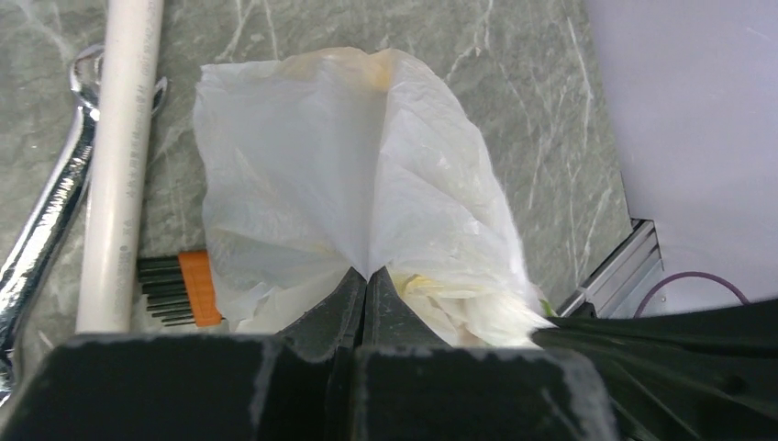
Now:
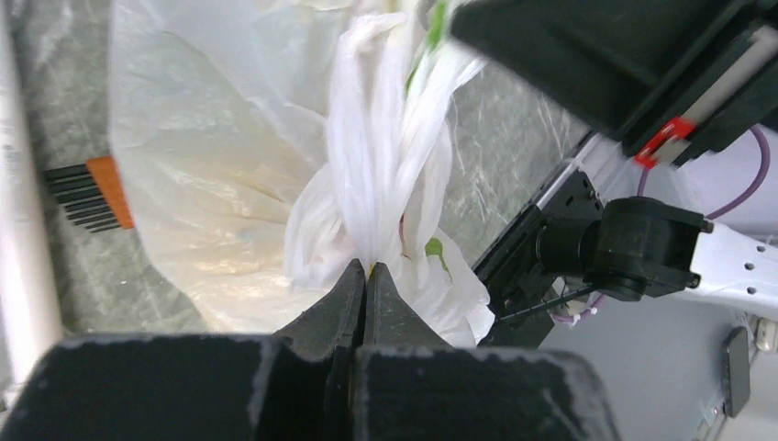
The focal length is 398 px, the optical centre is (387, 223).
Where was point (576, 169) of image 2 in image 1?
[586, 300]
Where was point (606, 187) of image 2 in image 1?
[606, 318]
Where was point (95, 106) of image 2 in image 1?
[198, 199]
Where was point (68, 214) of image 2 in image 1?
[148, 305]
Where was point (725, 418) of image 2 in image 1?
out of view
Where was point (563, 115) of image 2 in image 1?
[586, 246]
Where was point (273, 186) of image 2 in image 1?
hidden
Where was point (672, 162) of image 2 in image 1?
moved
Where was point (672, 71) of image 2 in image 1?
moved
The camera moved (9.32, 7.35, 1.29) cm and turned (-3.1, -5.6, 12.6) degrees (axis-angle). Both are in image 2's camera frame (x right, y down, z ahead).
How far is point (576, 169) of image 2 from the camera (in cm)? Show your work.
Match in image 1: (586, 300)
Lens distortion: small
Corrected for the turn = (586, 300) rotated by (3.1, 5.6, -12.6) degrees = (646, 230)
Disparity in x = 646 - 576 = 70 px
Pixels from centre = 646 - 387 = 259 px
Depth = (focal length * move right - pixels from centre * move ahead) / disparity = (398 * 9.32 - 259 * 1.29) / 70 = (3709.36 - 334.11) / 70 = 3375.25 / 70 = 48.2 cm
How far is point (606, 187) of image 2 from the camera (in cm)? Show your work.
Match in image 1: (606, 318)
Lens distortion: small
Corrected for the turn = (606, 318) rotated by (3.1, 5.6, -12.6) degrees = (672, 244)
Disparity in x = 672 - 606 = 66 px
Pixels from centre = 672 - 387 = 285 px
Depth = (focal length * move right - pixels from centre * move ahead) / disparity = (398 * 9.32 - 285 * 1.29) / 66 = (3709.36 - 367.65) / 66 = 3341.71 / 66 = 50.6 cm
